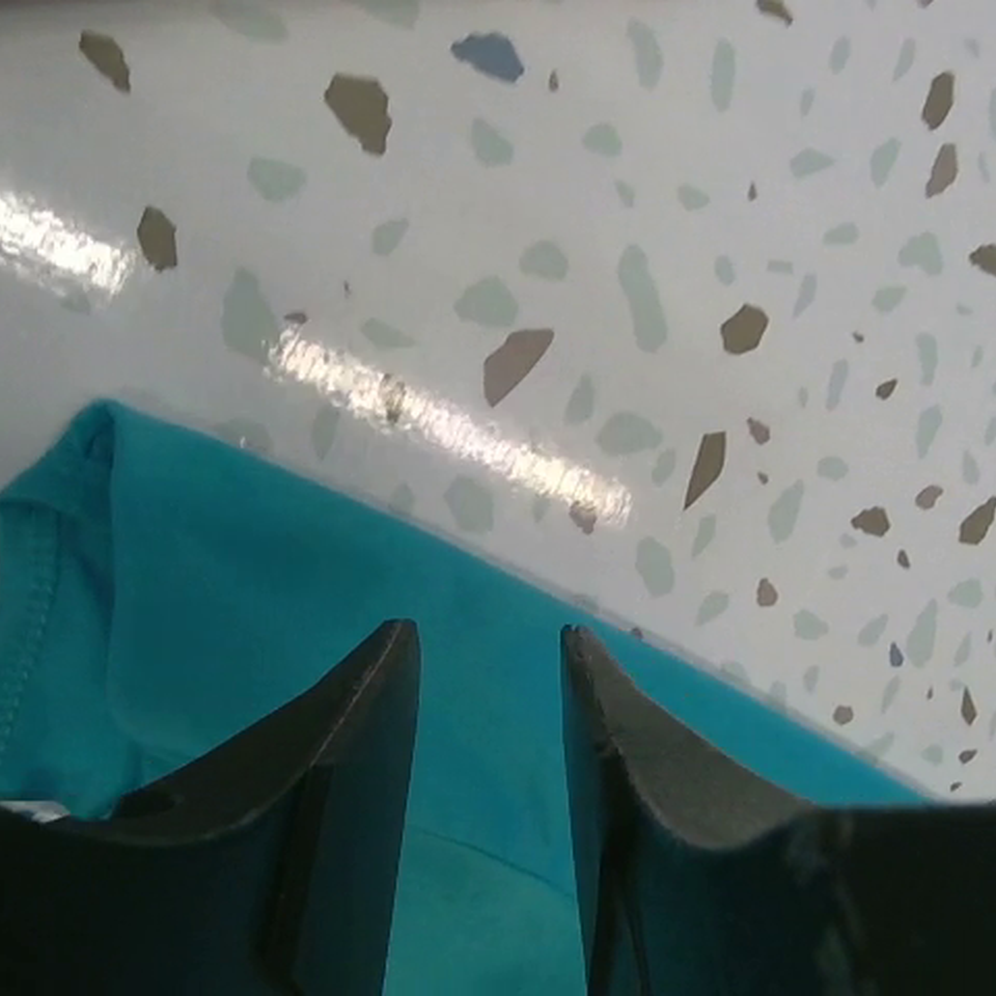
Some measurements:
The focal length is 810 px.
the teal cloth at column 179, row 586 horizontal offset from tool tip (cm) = 8 left
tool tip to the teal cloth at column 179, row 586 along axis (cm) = 3
